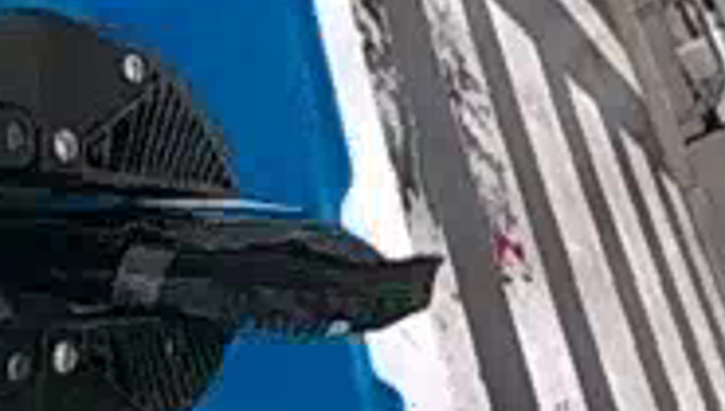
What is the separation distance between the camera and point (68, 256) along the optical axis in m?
0.225

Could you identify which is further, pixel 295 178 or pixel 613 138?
pixel 613 138

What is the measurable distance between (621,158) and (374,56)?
2.812 meters

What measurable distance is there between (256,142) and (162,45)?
6.4 centimetres

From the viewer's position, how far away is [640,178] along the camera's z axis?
17.240 feet

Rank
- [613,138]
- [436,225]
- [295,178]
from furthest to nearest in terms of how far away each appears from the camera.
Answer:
1. [613,138]
2. [436,225]
3. [295,178]

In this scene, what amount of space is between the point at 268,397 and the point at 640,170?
212.31 inches

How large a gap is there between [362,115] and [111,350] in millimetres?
360

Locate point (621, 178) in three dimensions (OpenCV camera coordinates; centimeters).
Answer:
(148.3, -15.9, 472.7)

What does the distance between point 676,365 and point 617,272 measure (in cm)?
67.4

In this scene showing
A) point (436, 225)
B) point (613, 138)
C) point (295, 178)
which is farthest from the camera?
point (613, 138)

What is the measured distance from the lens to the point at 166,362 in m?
0.238

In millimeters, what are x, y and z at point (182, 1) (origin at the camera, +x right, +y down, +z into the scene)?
(-74, -86, 382)

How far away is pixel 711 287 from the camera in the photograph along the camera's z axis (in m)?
5.743

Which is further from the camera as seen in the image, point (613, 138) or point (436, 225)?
point (613, 138)

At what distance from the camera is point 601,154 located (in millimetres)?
4590

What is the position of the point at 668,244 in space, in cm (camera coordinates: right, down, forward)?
(192.3, 24.4, 513.0)

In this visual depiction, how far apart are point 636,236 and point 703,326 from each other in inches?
38.74

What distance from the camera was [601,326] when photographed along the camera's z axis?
3.340 metres

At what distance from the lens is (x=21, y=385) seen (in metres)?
0.205

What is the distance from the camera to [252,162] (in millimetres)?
358

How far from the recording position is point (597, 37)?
19.896 ft

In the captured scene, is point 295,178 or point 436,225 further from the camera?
point 436,225
